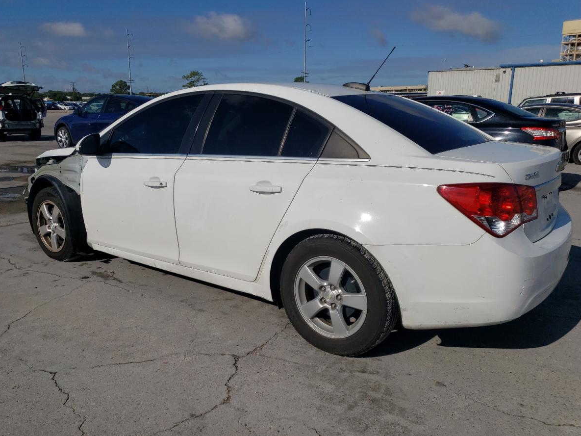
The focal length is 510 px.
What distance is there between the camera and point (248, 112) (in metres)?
3.59

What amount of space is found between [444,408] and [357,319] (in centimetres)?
72

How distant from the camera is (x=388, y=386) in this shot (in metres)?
2.84

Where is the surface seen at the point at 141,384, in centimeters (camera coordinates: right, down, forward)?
(-83, 93, 285)

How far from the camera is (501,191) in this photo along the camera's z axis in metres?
2.65

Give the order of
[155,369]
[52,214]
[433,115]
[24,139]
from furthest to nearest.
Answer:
1. [24,139]
2. [52,214]
3. [433,115]
4. [155,369]

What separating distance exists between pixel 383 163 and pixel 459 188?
1.50ft

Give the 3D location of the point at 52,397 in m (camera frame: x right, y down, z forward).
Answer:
(-1.28, 0.96, 2.73)

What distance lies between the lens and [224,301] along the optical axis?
13.2 feet

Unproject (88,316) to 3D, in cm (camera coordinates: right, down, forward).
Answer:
(-149, 73, 374)

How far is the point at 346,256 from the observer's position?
2.90 meters

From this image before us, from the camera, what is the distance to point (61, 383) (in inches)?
112

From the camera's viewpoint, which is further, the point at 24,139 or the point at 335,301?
the point at 24,139

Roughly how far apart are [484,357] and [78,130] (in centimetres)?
1349

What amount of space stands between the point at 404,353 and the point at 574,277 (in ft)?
7.30

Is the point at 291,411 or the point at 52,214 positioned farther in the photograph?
the point at 52,214

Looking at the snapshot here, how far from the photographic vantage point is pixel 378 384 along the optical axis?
2860mm

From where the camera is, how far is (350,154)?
3.04m

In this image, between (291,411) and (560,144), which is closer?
(291,411)

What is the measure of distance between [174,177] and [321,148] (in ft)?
4.00

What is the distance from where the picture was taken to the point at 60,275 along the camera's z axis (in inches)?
182

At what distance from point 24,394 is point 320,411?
1.61 meters

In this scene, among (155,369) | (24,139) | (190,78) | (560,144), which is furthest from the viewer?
(190,78)
